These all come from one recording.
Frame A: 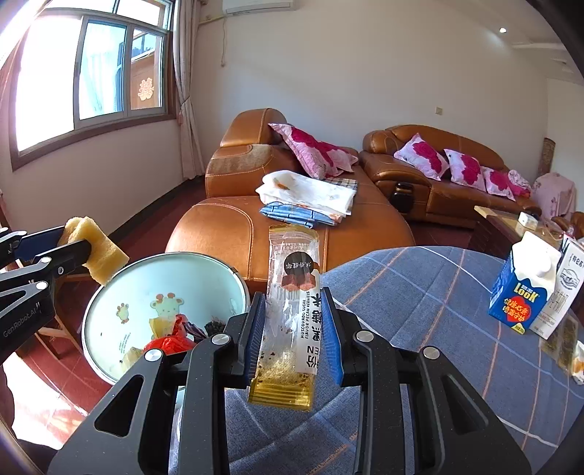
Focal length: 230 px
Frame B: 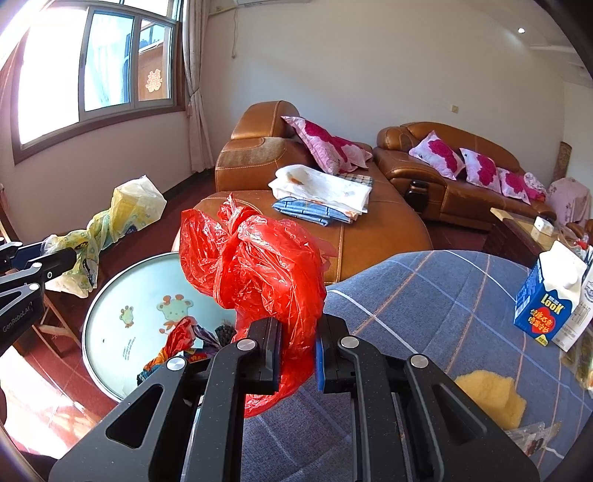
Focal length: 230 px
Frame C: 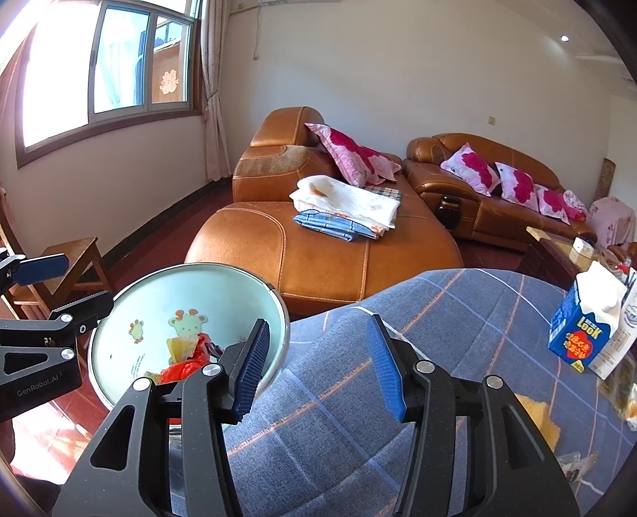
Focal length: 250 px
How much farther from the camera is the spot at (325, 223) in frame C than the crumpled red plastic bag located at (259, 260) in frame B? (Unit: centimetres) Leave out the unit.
70.4
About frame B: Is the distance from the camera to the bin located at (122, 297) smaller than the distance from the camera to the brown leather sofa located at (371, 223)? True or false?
True.
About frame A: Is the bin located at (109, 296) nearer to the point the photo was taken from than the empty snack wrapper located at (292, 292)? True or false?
False.
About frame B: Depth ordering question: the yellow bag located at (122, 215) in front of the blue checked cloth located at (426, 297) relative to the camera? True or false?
True.
